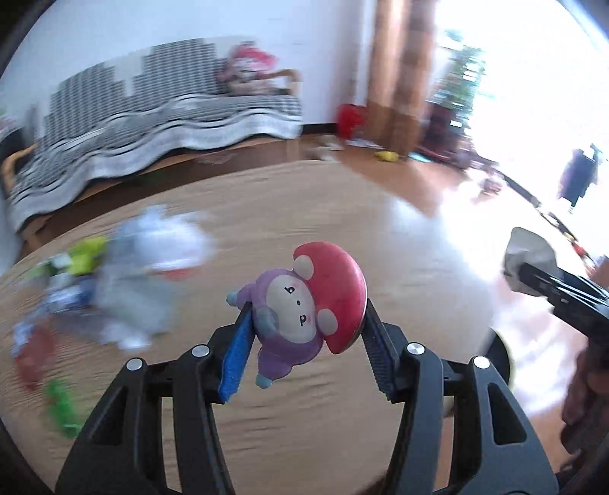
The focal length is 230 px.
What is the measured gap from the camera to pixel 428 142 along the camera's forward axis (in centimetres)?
205.0

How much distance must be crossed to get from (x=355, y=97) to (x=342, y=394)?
2.577 m

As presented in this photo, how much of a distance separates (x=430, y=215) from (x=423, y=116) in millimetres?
1014

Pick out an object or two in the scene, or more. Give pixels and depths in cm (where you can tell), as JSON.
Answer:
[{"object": "wooden table", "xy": [343, 213], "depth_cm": 39.1}, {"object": "green toy car", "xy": [61, 407]}, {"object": "striped sofa", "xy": [152, 114], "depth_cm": 82.7}]

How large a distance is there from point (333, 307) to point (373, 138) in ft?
7.457

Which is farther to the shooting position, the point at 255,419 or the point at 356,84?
the point at 356,84

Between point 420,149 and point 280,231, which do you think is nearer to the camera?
point 280,231

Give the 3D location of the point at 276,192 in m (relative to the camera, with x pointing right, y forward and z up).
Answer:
(-0.053, 0.422, 0.100)

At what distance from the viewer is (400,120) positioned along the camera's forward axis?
1663mm

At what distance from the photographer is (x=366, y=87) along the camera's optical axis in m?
1.907

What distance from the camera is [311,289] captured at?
0.337 ft

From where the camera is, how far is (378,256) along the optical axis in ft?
1.064

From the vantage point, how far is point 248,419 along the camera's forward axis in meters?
0.162

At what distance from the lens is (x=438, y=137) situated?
6.383 feet

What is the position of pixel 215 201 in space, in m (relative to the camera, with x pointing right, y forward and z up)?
(-0.159, 0.389, 0.081)

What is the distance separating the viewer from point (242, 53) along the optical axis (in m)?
1.078

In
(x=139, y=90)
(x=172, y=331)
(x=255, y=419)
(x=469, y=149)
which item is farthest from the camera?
(x=469, y=149)

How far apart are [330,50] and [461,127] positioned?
157.5 cm
